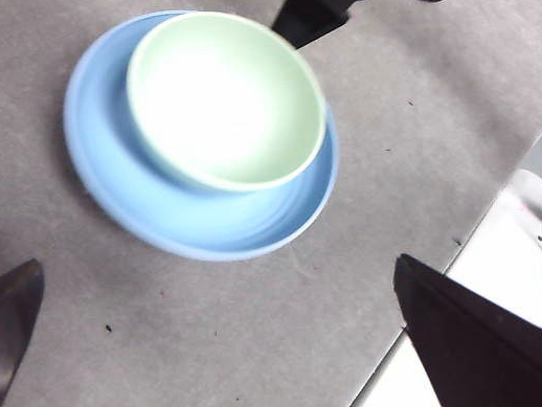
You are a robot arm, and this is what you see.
Align with the plate at [183, 208]: left or right?
=> left
Give the distance from the end effector fingertips to the bowl at [224, 97]. (in centimetres)
=> 26.3 cm
Is the gripper going to be short of the plate at [183, 208] even after moving 30 cm in the direction it points?
=> no
